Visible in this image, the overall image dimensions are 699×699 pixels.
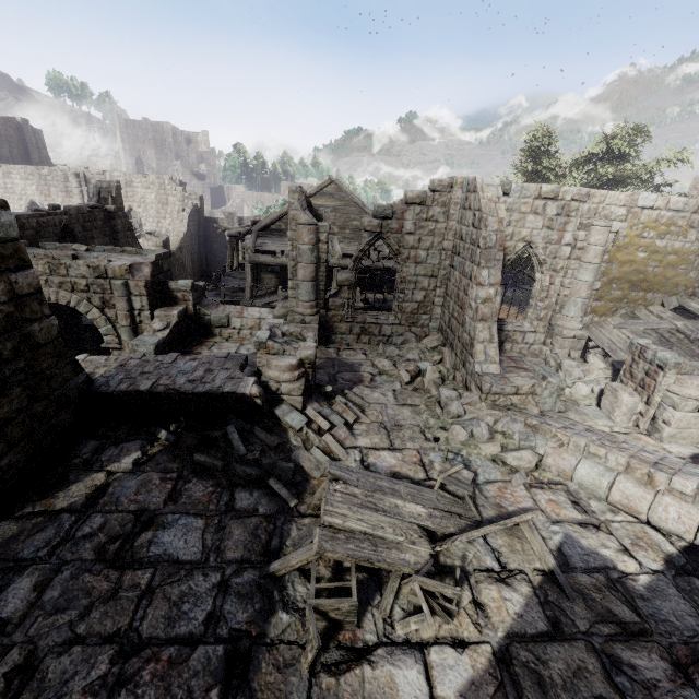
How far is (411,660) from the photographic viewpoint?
13.9 feet

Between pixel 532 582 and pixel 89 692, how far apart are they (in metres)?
5.75

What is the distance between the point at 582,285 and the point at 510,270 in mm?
15904

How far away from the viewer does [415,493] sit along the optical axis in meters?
6.07

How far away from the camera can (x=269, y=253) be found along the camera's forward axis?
19.9 meters

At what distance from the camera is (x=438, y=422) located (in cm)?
882

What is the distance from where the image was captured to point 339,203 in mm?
19578

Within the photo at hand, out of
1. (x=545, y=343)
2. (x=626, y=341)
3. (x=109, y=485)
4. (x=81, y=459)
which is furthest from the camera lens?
(x=545, y=343)

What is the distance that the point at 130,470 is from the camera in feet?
22.3

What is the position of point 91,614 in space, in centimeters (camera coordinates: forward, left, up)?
(446, 329, -338)

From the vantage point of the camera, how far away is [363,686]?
13.0 ft

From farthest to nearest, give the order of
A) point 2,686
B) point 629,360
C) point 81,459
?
point 629,360 > point 81,459 > point 2,686

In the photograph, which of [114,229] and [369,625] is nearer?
[369,625]

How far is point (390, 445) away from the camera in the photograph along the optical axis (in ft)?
26.3

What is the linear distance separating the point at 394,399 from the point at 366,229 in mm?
5912

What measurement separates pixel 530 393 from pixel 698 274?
398 inches

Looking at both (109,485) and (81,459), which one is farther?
(81,459)

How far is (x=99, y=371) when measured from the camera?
838 centimetres

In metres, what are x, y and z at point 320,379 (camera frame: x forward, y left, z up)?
(10.70, 0.89, -0.92)

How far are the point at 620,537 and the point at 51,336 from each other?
1105 cm

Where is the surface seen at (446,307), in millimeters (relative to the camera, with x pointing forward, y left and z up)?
(12453, -3444, 1498)

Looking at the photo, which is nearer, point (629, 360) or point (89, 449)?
point (89, 449)

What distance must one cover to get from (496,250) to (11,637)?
38.3ft
